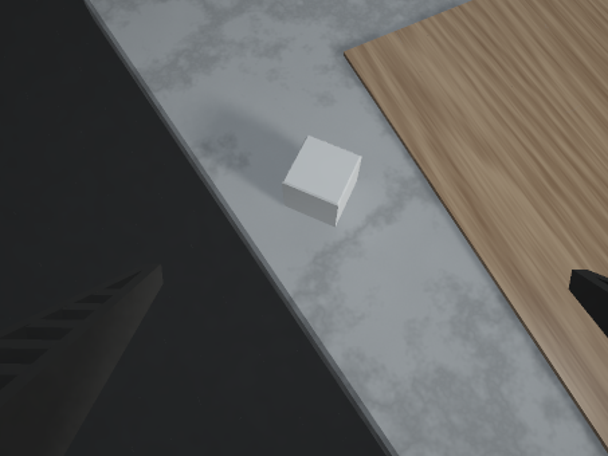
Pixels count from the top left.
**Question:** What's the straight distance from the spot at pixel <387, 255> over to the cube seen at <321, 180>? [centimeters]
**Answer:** 4.6 cm

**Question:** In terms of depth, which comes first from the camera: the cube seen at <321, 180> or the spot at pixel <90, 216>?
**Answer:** The cube seen at <321, 180>

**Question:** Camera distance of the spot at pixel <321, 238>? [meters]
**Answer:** 0.217 m

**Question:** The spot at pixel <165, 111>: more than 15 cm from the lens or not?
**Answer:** Yes

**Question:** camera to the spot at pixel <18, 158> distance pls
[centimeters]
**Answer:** 121.0 cm

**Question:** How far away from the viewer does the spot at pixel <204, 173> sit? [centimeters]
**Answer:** 23.0 cm

